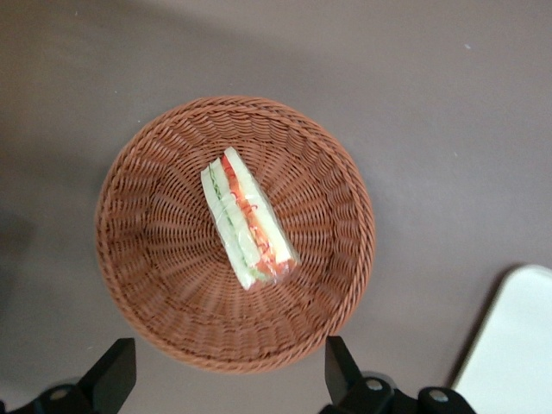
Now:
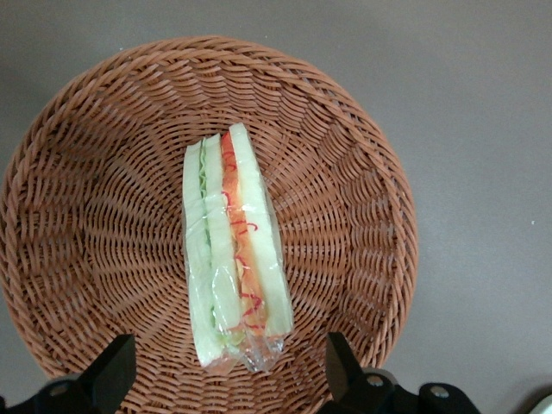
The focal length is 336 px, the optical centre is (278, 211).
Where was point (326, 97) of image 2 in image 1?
[279, 115]
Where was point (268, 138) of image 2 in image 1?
[252, 151]
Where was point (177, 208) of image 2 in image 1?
[205, 214]
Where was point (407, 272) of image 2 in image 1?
[366, 211]
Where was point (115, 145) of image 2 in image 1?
[153, 185]
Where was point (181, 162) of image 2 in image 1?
[199, 183]
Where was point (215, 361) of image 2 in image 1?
[252, 285]
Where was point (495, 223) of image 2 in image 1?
[428, 163]
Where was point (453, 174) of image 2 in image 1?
[387, 137]
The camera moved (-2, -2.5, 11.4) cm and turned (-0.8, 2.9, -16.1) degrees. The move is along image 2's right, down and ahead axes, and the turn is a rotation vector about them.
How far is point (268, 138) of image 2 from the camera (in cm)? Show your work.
In image 1: (252, 151)
Lens distortion: small
Corrected for the turn = (252, 151) rotated by (0.8, -2.9, 16.1) degrees = (253, 139)
Disparity in x = 253 - 268 = -15 px
Pixels from centre = 253 - 278 = -25 px
Depth = (focal length * move right - pixels from centre * move ahead) / disparity = (336 * (-2) - (-25) * 11.4) / (-15) = (-672 - (-285)) / (-15) = -387 / (-15) = 25.8 cm
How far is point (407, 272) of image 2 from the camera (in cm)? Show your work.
In image 1: (366, 211)
Lens distortion: small
Corrected for the turn = (366, 211) rotated by (0.8, -2.9, 16.1) degrees = (345, 228)
Disparity in x = 345 - 407 = -62 px
Pixels from centre = 345 - 278 = 67 px
Depth = (focal length * move right - pixels from centre * move ahead) / disparity = (336 * (-2) - 67 * 11.4) / (-62) = (-672 - 763.8) / (-62) = -1435.8 / (-62) = 23.2 cm
